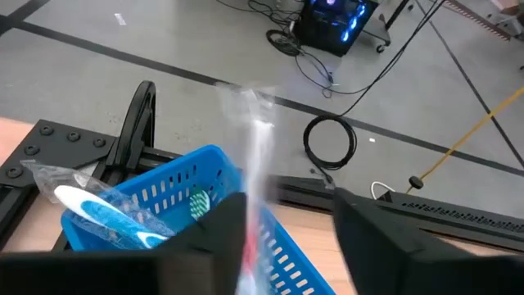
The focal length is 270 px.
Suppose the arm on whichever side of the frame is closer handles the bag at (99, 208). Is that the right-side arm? no
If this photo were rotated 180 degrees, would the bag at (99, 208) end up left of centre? no
